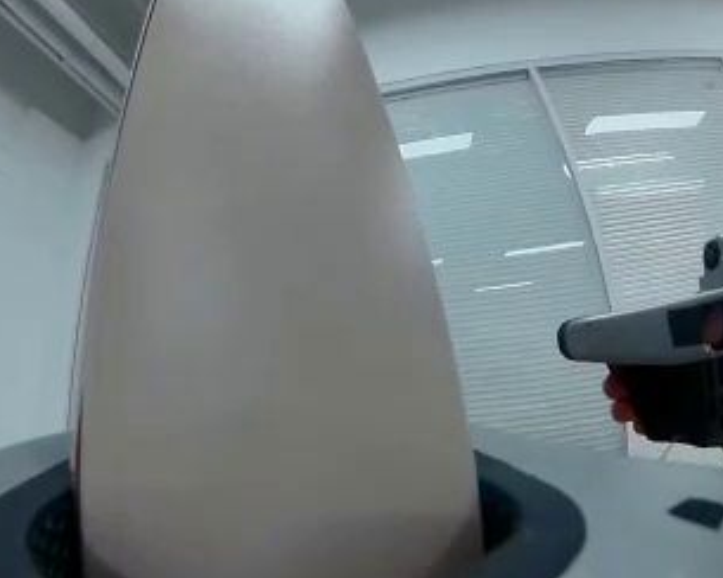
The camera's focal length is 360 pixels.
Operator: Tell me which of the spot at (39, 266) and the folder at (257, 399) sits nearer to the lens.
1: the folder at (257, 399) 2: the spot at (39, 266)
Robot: 1
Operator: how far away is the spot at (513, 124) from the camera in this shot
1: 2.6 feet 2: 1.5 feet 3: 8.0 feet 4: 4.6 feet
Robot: 4
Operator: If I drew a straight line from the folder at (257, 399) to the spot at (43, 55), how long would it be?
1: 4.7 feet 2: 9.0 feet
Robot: 2
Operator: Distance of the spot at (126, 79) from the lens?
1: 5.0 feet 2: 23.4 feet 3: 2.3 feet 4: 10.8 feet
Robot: 1
